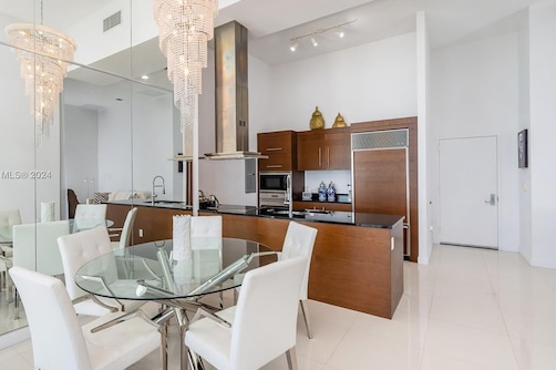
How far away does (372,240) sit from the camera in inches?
110

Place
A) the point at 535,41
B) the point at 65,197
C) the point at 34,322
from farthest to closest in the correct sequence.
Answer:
the point at 535,41, the point at 65,197, the point at 34,322

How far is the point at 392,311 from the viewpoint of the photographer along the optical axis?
2.80m

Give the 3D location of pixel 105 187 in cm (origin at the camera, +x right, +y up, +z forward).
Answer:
(-227, -3, 365)

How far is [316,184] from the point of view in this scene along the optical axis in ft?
19.7

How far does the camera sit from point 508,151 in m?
5.18

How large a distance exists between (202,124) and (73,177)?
2.15 meters

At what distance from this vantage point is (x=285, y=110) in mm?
6368

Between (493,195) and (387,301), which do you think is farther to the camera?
(493,195)

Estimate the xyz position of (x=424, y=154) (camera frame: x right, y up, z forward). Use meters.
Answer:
(2.15, 0.46, 4.33)

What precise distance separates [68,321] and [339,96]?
18.2ft

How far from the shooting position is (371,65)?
5392mm

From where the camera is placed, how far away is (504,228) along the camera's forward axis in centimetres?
527

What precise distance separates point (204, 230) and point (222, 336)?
1.39m

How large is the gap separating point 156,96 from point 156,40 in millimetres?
875

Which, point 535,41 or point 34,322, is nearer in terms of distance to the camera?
point 34,322

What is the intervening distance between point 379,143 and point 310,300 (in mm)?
2810

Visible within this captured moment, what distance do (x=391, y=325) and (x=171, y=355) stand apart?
74.5 inches

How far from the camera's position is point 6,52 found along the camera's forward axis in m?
2.45

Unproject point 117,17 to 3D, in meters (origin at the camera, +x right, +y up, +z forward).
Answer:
(-2.21, 2.32, 3.76)

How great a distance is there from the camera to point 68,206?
10.00 feet

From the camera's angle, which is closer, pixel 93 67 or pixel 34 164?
pixel 34 164

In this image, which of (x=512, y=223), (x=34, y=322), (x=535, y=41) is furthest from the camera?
(x=512, y=223)
